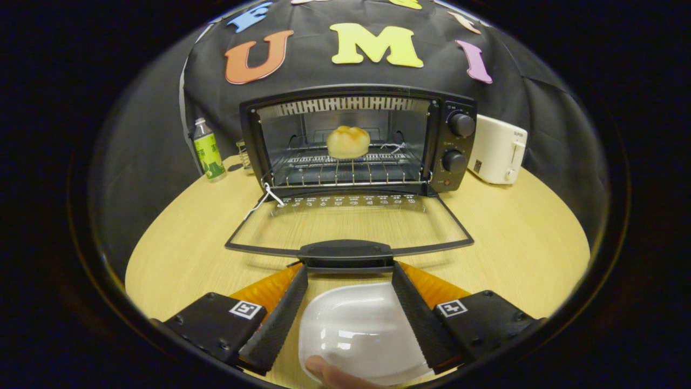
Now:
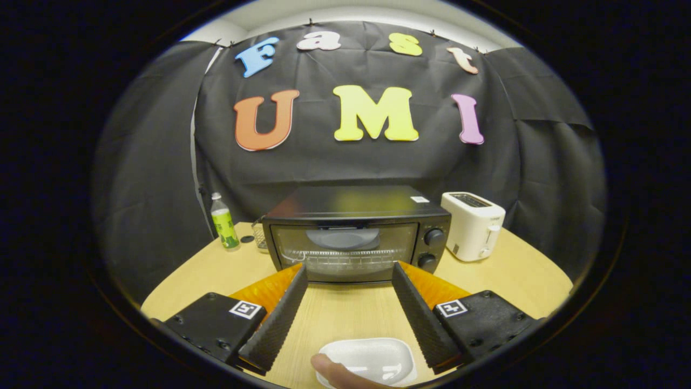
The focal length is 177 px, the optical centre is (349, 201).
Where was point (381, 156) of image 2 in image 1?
[384, 77]
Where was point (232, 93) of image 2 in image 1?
[223, 46]
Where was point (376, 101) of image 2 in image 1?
[375, 35]
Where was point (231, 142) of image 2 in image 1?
[221, 81]
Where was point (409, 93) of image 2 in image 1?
[411, 32]
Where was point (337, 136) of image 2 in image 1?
[334, 60]
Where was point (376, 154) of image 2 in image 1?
[377, 76]
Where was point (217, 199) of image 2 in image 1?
[200, 124]
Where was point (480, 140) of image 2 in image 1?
[489, 80]
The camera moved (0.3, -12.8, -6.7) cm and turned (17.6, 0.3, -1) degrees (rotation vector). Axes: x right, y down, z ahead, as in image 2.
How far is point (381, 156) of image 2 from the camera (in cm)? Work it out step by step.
Match in image 1: (384, 77)
Lens distortion: too large to triangulate
Depth by eye ≈ 65.8 cm
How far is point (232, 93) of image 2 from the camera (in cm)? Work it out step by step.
Match in image 1: (223, 46)
Lens distortion: too large to triangulate
Depth by eye ≈ 56.7 cm
